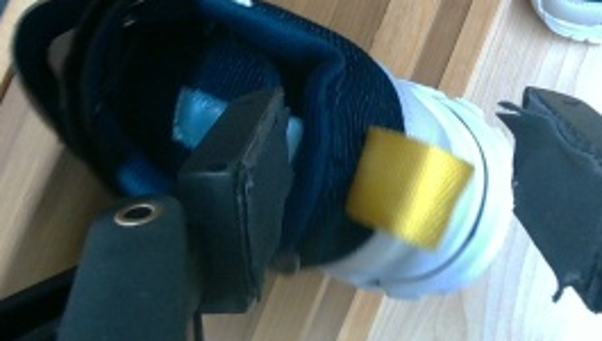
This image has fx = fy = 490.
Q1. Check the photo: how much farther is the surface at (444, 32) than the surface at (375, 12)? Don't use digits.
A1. Seventeen centimetres.

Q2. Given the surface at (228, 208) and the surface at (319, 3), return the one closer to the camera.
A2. The surface at (228, 208).

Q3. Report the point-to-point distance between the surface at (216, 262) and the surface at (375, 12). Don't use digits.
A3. Seventeen centimetres.

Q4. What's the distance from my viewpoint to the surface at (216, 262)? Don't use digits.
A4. Nine centimetres.

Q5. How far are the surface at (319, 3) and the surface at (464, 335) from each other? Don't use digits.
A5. Twenty-seven centimetres.

